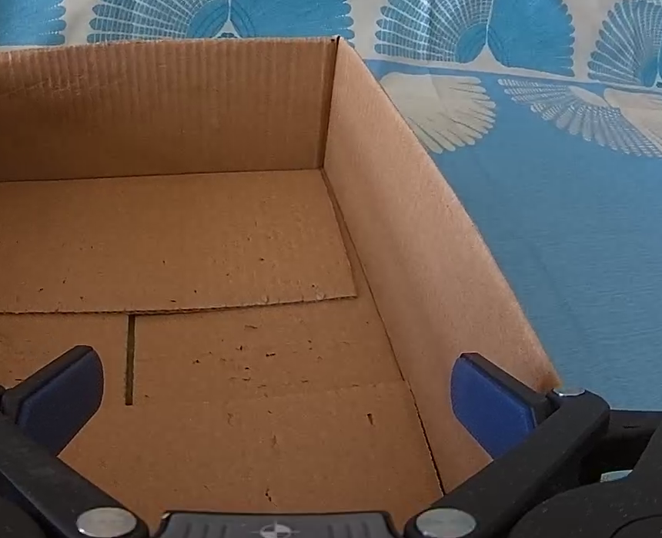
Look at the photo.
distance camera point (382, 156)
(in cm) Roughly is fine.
About 30 cm.
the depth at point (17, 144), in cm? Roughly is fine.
About 35 cm.
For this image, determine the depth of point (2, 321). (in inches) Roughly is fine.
About 11 in.
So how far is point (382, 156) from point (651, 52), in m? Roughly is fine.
About 0.62 m.
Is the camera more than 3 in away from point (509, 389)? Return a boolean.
True
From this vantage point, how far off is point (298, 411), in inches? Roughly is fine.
About 10 in.
